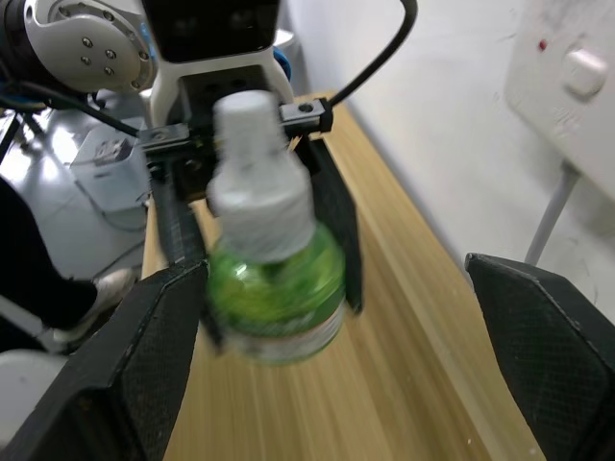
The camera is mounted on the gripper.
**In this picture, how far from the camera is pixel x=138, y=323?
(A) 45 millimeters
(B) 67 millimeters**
(B)

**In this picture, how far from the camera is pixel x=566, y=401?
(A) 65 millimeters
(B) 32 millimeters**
(A)

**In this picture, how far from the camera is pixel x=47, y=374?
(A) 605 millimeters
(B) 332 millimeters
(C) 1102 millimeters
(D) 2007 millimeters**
(B)

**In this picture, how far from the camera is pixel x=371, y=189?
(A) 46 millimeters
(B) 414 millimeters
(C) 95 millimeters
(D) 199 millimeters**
(B)

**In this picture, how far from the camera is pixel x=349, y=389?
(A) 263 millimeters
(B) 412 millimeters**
(A)

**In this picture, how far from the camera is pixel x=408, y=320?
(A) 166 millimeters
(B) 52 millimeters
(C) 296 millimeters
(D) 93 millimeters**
(C)

